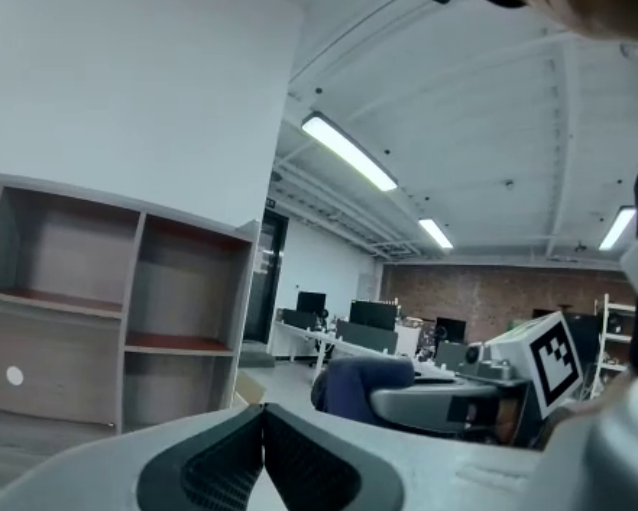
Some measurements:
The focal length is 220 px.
Which lies at a shorter distance from the camera: pixel 400,128 or pixel 360,241?

pixel 400,128

Can you tell how far pixel 291,381 is from the camera (centimetres)?

approx. 284 cm

If you measured straight from pixel 342,322 to pixel 400,128 with a ruler, what would you get (centimetres)?

approx. 230 cm

With pixel 201,387 as zero, what's the depth of pixel 284,136 (centimetres)?

approx. 183 cm

